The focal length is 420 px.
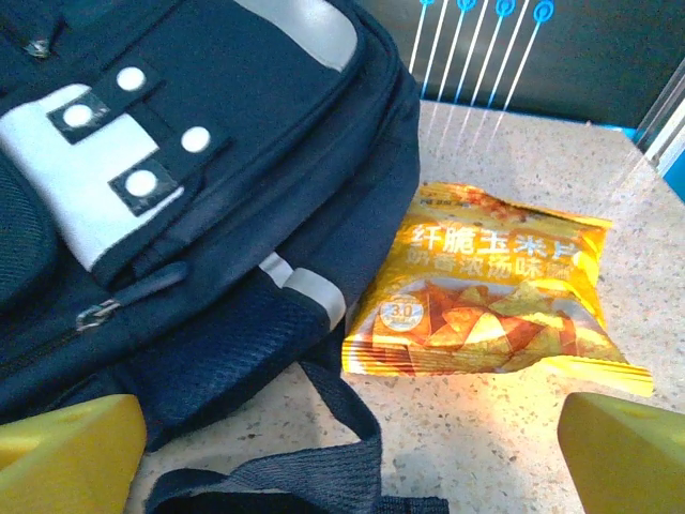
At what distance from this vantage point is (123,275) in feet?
0.587

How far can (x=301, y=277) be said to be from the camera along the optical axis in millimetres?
178

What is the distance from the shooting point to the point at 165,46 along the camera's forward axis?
230mm

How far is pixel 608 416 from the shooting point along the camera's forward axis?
7.7 centimetres

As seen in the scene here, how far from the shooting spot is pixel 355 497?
12.7 cm

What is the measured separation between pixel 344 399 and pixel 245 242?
8.0 centimetres

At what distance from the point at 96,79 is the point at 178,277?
13.3 cm

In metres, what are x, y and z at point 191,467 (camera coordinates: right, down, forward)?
(-0.059, 0.080, 0.161)

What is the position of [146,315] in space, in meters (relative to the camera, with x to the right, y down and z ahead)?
(-0.078, 0.021, 0.164)

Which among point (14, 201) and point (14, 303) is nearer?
point (14, 303)

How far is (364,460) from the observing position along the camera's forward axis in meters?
0.121

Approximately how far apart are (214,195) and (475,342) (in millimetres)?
138

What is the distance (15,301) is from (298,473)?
0.412ft

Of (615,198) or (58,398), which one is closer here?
(58,398)

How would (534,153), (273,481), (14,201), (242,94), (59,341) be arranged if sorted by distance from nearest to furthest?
(273,481), (59,341), (14,201), (242,94), (534,153)

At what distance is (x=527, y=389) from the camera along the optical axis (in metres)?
0.204

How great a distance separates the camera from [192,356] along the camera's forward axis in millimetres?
156
